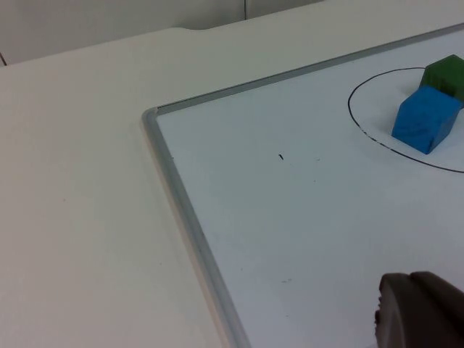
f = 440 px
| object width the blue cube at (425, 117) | 6.4 centimeters. |
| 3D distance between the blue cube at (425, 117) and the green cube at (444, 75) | 8.0 centimeters. |
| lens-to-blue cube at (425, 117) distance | 49.7 centimeters. |
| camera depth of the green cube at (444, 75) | 53.8 centimeters. |
